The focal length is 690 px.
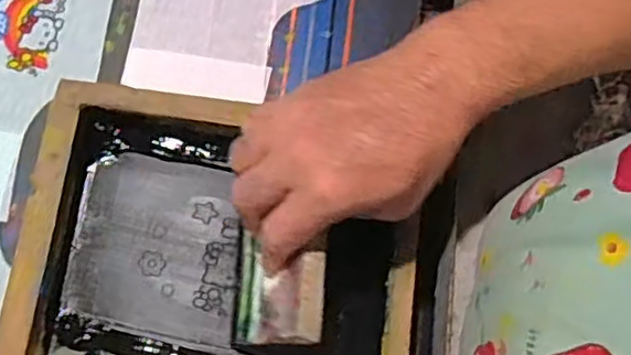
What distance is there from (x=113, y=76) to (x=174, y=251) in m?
0.153

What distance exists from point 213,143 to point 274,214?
143 millimetres

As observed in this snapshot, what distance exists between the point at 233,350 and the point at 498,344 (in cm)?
18.1

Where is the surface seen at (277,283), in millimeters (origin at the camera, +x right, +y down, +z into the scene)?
(-25, 66, 436)

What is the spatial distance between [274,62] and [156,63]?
9.5 cm

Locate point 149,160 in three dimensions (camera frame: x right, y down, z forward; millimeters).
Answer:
(-127, -13, 520)

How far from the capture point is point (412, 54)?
0.392 m

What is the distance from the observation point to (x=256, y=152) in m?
0.406

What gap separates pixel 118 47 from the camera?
1.807 feet

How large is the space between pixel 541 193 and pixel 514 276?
0.062 meters

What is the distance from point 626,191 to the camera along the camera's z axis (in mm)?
380

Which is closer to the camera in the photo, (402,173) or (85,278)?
(402,173)

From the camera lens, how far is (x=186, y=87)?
1.805 ft

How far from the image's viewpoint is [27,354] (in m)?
0.454

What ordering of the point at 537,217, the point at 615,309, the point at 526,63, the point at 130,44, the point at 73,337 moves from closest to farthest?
the point at 615,309, the point at 526,63, the point at 537,217, the point at 73,337, the point at 130,44

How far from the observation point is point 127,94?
19.66 inches

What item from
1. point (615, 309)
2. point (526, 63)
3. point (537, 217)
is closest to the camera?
point (615, 309)

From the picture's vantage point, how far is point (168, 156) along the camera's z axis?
1.713 feet

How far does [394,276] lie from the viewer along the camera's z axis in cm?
47.7

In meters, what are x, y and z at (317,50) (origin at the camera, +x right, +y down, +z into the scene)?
(0.000, -0.103, 0.558)

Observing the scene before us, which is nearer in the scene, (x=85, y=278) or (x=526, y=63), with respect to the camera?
(x=526, y=63)

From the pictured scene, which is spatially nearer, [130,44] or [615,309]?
[615,309]
